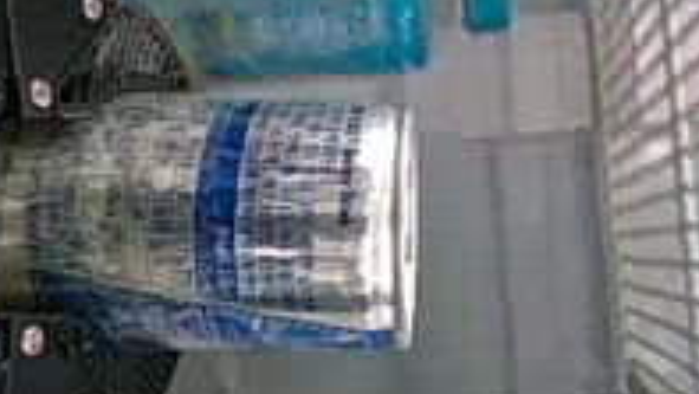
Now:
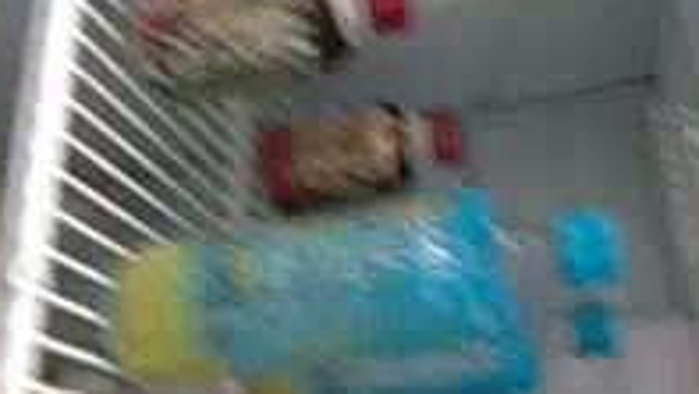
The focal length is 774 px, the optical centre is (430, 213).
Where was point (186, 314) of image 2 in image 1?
out of view
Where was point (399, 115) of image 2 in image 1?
out of view
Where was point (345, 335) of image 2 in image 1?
out of view
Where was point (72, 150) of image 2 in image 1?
out of view
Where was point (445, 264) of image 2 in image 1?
out of view
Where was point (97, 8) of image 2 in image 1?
out of view
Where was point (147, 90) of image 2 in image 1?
out of view
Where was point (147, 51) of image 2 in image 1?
out of view
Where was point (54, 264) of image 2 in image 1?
out of view
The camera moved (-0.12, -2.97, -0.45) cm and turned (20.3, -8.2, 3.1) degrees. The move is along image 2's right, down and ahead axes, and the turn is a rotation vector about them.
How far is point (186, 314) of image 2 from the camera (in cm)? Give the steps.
Same point in image 1: out of view, so can't triangulate
Estimated depth ≈ 30.9 cm
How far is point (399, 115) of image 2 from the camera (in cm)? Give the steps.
Same point in image 1: out of view, so can't triangulate
Estimated depth ≈ 49.2 cm
